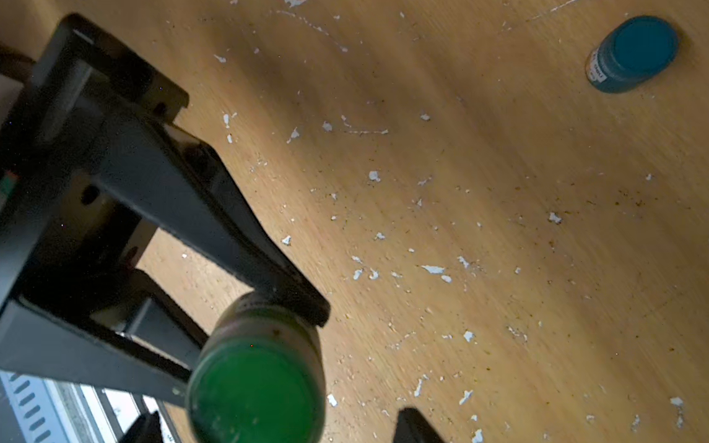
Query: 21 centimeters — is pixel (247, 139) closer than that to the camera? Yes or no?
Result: No
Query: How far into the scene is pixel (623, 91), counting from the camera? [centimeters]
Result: Roughly 30.0 centimeters from the viewpoint.
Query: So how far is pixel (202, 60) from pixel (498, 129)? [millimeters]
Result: Just about 231 millimeters.
